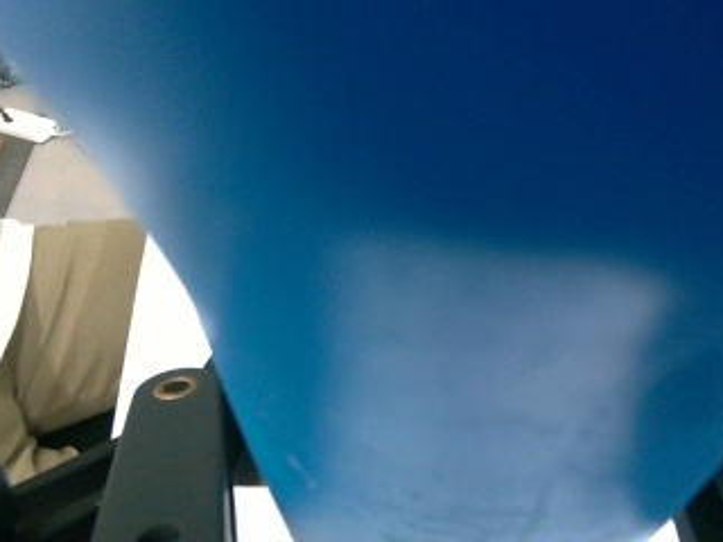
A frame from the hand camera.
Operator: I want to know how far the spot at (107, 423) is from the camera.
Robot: 41.1 cm.
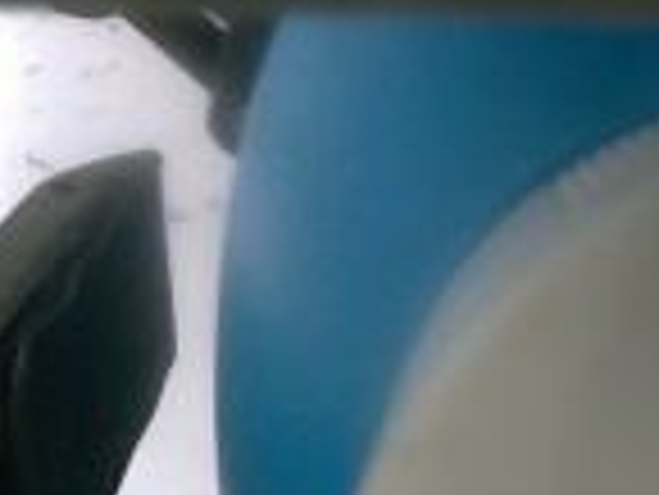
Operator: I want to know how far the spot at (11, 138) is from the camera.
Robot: 29.6 cm.
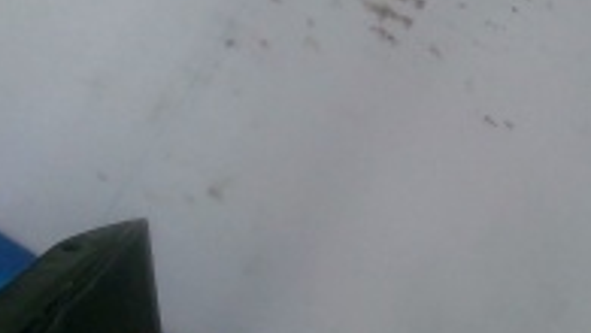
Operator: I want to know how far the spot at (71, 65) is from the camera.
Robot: 35.6 cm.
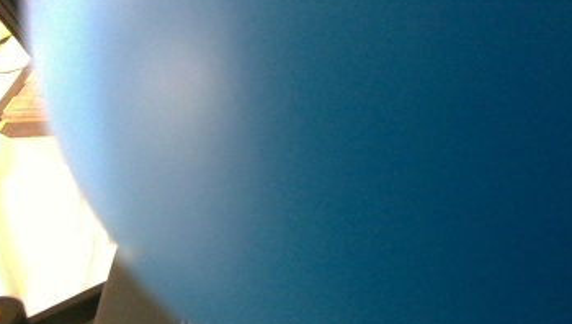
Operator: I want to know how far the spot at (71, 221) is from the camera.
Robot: 35.7 cm.
